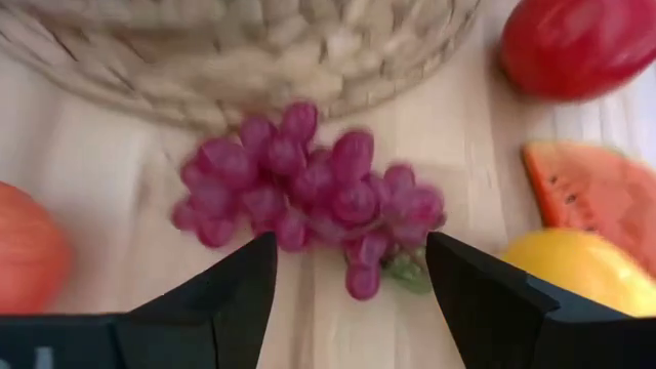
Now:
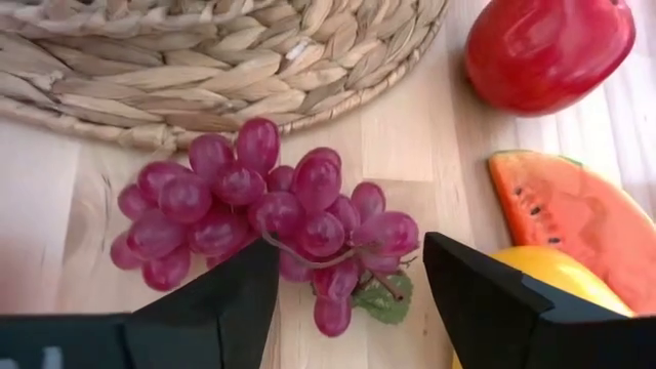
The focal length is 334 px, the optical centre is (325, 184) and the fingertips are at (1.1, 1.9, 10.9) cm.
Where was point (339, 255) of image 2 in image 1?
[369, 223]
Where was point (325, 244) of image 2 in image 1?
[356, 212]
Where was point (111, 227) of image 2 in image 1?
[170, 192]
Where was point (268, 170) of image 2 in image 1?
[307, 148]
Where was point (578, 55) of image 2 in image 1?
[619, 41]
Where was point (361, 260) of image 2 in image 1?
[390, 231]
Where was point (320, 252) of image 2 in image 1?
[352, 218]
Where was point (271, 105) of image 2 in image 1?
[312, 89]
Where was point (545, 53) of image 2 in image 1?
[584, 40]
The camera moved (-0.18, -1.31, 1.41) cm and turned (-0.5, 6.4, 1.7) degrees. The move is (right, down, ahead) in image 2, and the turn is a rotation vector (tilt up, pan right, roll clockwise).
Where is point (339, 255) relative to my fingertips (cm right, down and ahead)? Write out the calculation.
Same point in image 1: (369, 223)
Lens distortion: small
Without the rotation = (369, 223) rotated by (0.5, -6.4, -1.7) degrees = (333, 219)
Disparity in y = 219 - 255 = -36 px
Pixels from centre = 219 - 184 = 35 px
Depth = (focal length * move down - pixels from centre * move ahead) / disparity = (334 * (-1.31) - 35 * 1.41) / (-36) = (-437.54 - 49.35) / (-36) = -486.89 / (-36) = 13.5 cm
Right of the camera = (x - centre x) * depth / focal length = (339 - 325) * 13.5 / 334 = 0.6 cm
Down from the camera = (y - centre y) * depth / focal length = (255 - 184) * 13.5 / 334 = 2.9 cm
Offset = (right, down, depth) - fingertips = (0.6, 2.9, 13.5) - (1.1, 1.9, 10.9) = (-0.5, 1.0, 2.6) cm
Would the fingertips close on that exact spot? no
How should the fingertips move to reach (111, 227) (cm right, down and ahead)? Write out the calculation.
Same point in image 1: (170, 192)
Lens distortion: small
Without the rotation = (170, 192) rotated by (0.5, -6.4, -1.7) degrees = (122, 195)
Disparity in y = 195 - 227 = -32 px
Pixels from centre = 195 - 184 = 11 px
Depth = (focal length * move down - pixels from centre * move ahead) / disparity = (334 * (-1.31) - 11 * 1.41) / (-32) = (-437.54 - 15.51) / (-32) = -453.05 / (-32) = 14.2 cm
Right of the camera = (x - centre x) * depth / focal length = (111 - 325) * 14.2 / 334 = -9.1 cm
Down from the camera = (y - centre y) * depth / focal length = (227 - 184) * 14.2 / 334 = 1.8 cm
Offset = (right, down, depth) - fingertips = (-9.1, 1.8, 14.2) - (1.1, 1.9, 10.9) = (-10.2, -0.1, 3.3) cm
Would the fingertips close on that exact spot? no
